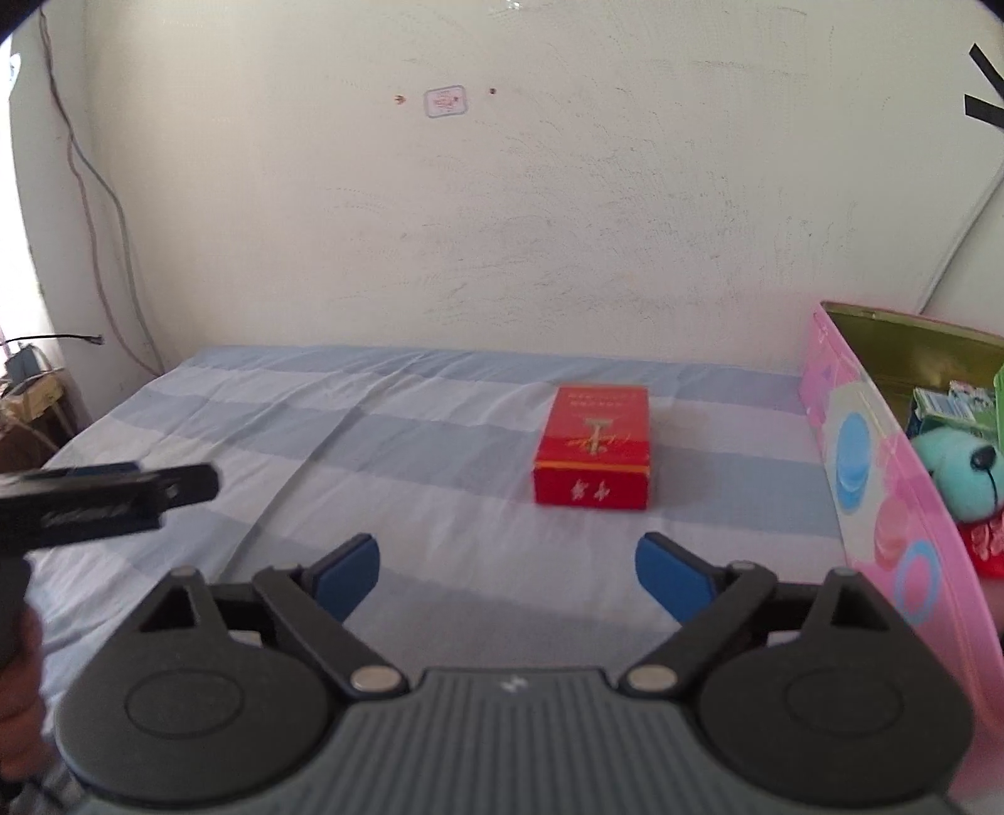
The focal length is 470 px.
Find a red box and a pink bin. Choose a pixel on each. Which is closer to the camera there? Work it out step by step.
Red box: pixel (592, 447), depth ≈ 22.2 cm
Pink bin: pixel (879, 501), depth ≈ 14.0 cm
Depths: 14.0 < 22.2
Answer: pink bin
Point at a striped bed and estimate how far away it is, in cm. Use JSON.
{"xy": [376, 452], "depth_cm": 27.5}
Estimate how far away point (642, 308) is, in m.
0.339
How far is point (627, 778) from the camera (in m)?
0.039
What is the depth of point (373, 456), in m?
0.272
